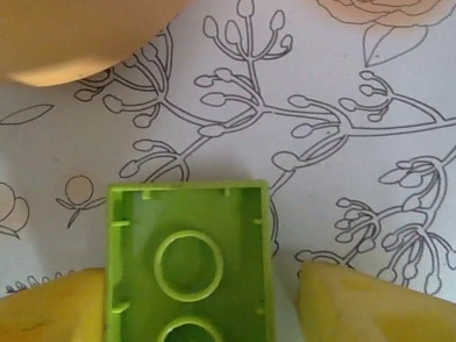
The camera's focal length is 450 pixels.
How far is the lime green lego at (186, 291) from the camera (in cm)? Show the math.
Physical size ≈ 3.3 cm
Edges: (107, 291), (272, 291)
Size in pixels = 272 − 107 = 165 px
Depth = focal length × physical size / size in pixels = 450 × 3.3 / 165 = 9.0 cm
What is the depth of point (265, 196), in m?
0.09
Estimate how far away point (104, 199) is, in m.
0.10
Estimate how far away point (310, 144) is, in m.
0.10
